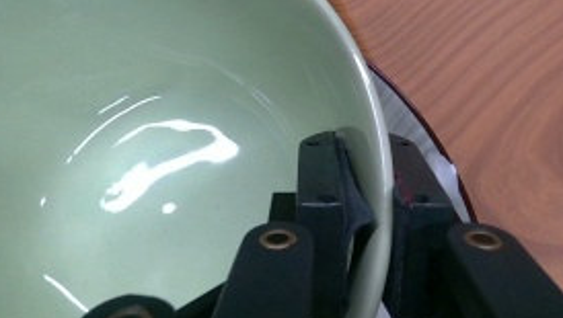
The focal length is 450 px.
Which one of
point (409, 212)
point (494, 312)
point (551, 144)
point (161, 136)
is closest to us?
point (494, 312)

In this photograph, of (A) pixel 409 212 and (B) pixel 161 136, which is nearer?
(A) pixel 409 212

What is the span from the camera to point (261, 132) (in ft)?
0.49

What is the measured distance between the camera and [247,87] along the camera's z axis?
14.4 cm

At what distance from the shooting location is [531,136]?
136mm

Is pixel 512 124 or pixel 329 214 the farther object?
pixel 512 124

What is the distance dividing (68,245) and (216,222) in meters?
0.05

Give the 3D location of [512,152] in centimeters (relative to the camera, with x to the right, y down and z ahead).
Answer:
(7.3, -0.2, 13.7)

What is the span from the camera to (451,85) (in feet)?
0.47

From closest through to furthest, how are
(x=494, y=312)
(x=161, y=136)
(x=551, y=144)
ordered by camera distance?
(x=494, y=312)
(x=551, y=144)
(x=161, y=136)

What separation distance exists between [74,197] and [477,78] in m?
0.14

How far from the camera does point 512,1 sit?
0.478 ft

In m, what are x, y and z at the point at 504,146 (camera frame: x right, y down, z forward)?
(0.071, -0.004, 0.137)

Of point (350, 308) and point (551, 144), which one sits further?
point (551, 144)

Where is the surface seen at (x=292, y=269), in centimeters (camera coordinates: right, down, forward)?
(0.2, 1.6, 6.4)

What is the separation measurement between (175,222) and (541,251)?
116mm

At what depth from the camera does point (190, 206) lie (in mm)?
153

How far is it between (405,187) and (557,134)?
0.09 metres

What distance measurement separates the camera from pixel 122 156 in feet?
0.52

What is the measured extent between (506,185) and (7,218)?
0.16 m

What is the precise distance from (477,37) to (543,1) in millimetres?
26

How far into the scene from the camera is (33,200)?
5.92 inches

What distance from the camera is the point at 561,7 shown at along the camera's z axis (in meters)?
0.14
